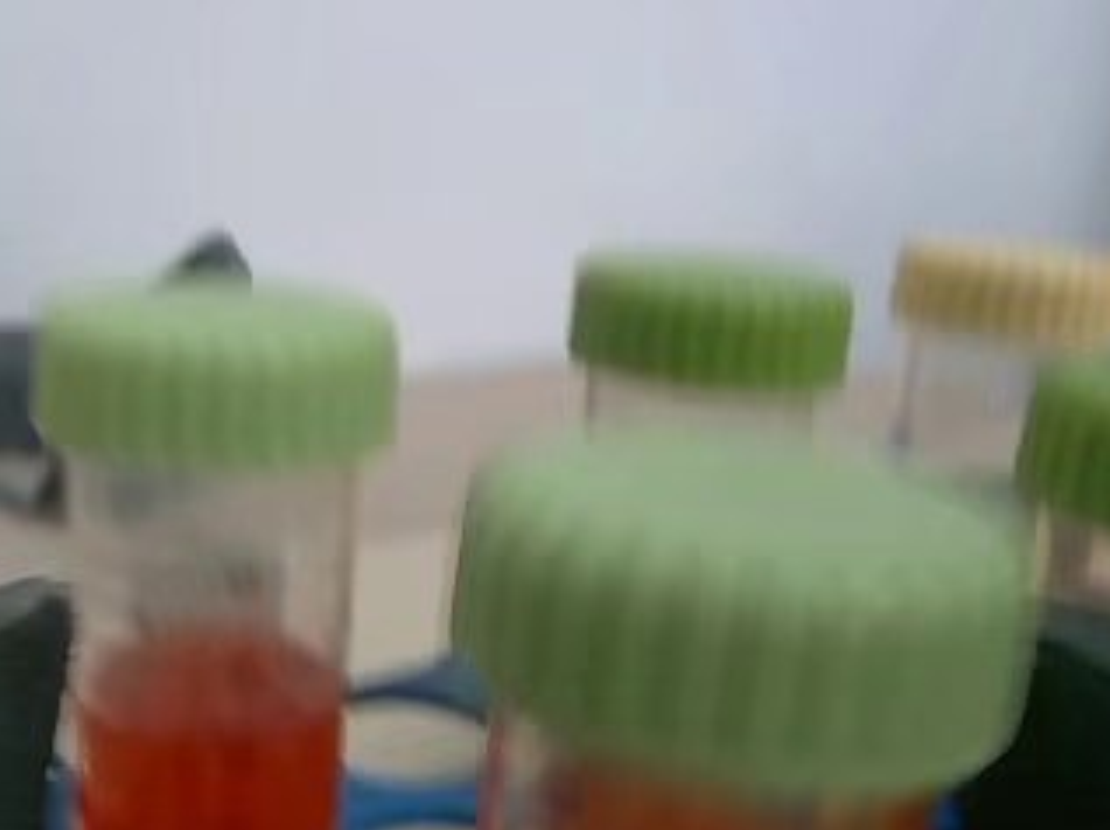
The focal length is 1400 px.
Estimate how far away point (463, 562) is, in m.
0.081
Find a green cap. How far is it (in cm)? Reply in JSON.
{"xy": [765, 621], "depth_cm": 6.7}
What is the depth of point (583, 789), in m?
0.077
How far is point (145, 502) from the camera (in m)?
0.124
